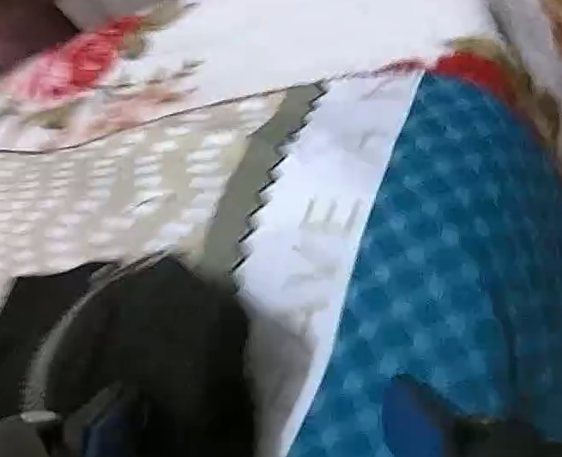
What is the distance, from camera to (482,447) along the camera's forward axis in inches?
3.32

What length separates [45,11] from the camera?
20.85 inches

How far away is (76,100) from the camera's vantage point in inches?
14.73

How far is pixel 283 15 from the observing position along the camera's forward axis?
30.8 centimetres
